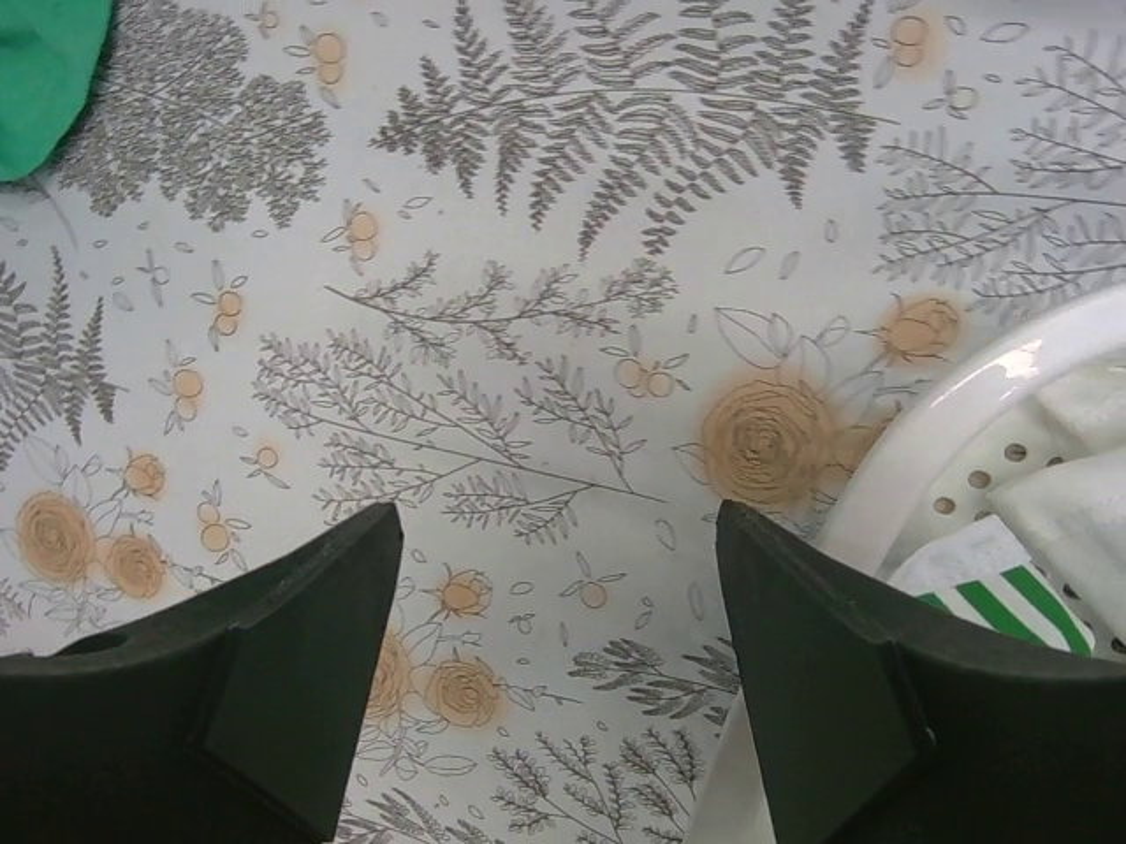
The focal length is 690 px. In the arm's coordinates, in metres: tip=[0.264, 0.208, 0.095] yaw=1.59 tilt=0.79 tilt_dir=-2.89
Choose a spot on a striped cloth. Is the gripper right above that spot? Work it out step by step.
Striped cloth: pixel (1014, 602)
Going straight down, the gripper lands at: (619, 460)
Error right in the picture ≈ 0.110 m
Error up in the picture ≈ -0.031 m
Picture right, in the arm's axes = (cos(yaw), sin(yaw)) = (cos(1.59), sin(1.59)) = (-0.019, 1.000)
Picture up, in the arm's axes = (-sin(yaw), cos(yaw)) = (-1.000, -0.019)
Move = error right × picture right + error up × picture up = 0.110 × (-0.019, 1.000) + (-0.031) × (-1.000, -0.019) = (0.029, 0.111) m
New position = tip + move = (0.264, 0.208) + (0.029, 0.111) = (0.293, 0.319) m
Length of the move = √(0.029² + 0.111²) = 0.115 m
Lined up (within 0.02 m)? 0.115 ≥ 0.02, so no
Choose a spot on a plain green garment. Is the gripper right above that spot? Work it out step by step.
Plain green garment: pixel (53, 39)
Going straight down, the gripper lands at: (619, 460)
Error right in the picture ≈ -0.203 m
Error up in the picture ≈ 0.148 m
Picture right, in the arm's axes = (cos(yaw), sin(yaw)) = (cos(1.59), sin(1.59)) = (-0.019, 1.000)
Picture up, in the arm's axes = (-sin(yaw), cos(yaw)) = (-1.000, -0.019)
Move = error right × picture right + error up × picture up = -0.203 × (-0.019, 1.000) + 0.148 × (-1.000, -0.019) = (-0.144, -0.206) m
New position = tip + move = (0.264, 0.208) + (-0.144, -0.206) = (0.120, 0.002) m
Length of the move = √((-0.144)² + (-0.206)²) = 0.251 m
Lined up (within 0.02 m)? 0.251 ≥ 0.02, so no
